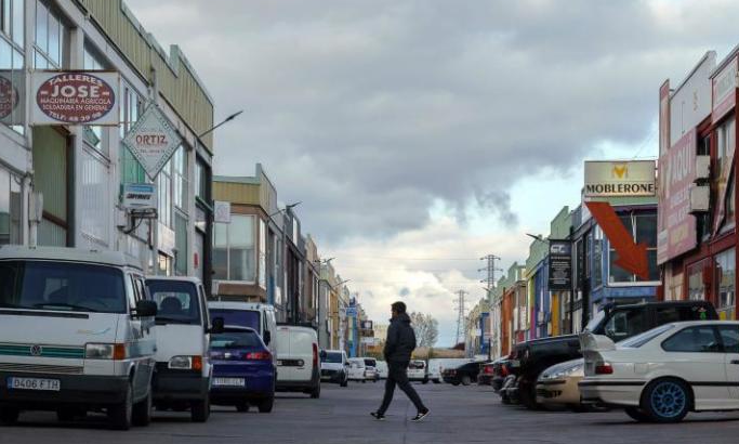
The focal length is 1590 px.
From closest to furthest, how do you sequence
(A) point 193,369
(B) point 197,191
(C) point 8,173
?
(A) point 193,369, (C) point 8,173, (B) point 197,191

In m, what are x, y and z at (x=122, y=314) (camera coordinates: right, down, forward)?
(-2.88, 1.08, 18.60)

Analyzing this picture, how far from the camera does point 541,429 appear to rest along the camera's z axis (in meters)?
20.7

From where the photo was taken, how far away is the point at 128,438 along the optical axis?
1740 centimetres

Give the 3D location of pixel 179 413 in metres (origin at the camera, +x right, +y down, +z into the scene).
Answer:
(-3.16, 3.17, 26.39)

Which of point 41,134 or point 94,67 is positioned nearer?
point 41,134

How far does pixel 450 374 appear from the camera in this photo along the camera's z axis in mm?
79135

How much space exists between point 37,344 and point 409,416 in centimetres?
985

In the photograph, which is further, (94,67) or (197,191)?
(197,191)

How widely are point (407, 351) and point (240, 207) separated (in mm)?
56148

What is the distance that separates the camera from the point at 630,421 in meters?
22.4

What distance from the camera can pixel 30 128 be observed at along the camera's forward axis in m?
30.4

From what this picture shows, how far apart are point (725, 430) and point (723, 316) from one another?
27.1m

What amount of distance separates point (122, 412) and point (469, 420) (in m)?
7.49

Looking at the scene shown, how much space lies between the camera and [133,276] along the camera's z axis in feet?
64.3

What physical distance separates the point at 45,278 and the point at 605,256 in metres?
54.5

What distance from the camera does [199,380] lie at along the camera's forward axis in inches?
863

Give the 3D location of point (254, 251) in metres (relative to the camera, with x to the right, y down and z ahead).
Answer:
(-5.69, 1.48, 78.88)

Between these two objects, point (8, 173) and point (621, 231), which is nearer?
point (8, 173)

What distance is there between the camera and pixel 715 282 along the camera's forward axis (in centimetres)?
4693

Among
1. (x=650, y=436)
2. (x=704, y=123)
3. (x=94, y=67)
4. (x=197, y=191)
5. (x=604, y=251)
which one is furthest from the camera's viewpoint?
(x=604, y=251)

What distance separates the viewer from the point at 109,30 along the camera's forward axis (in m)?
39.8

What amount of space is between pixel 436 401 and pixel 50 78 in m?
15.0
